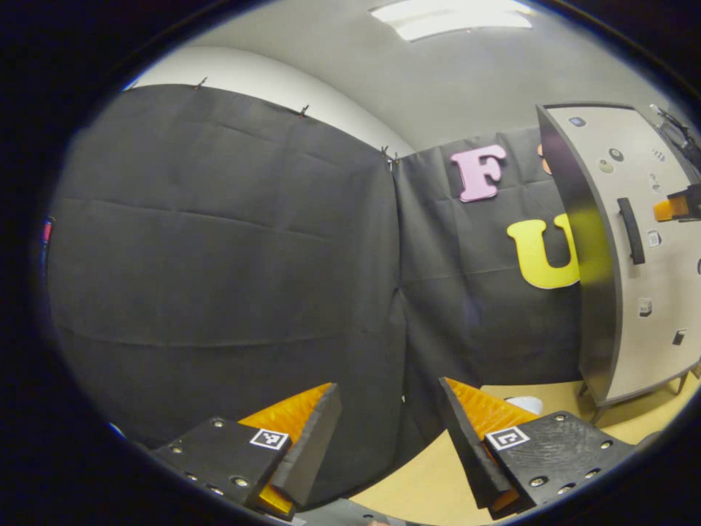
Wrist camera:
Point (401, 137) or point (520, 294): which one is nearer the camera? Answer: point (520, 294)
Point (497, 158) or point (242, 404): which one is nearer the camera? Answer: point (242, 404)
Point (450, 332) or point (386, 132): which one is nearer the camera? Answer: point (450, 332)
Does point (425, 397) sit beyond the 160 centimetres mark from the camera? Write 1 for yes and 0 for no. Answer: 0
Measure the straight-line distance from point (520, 294) to point (497, 158). A rough figure will do. Answer: 84 centimetres
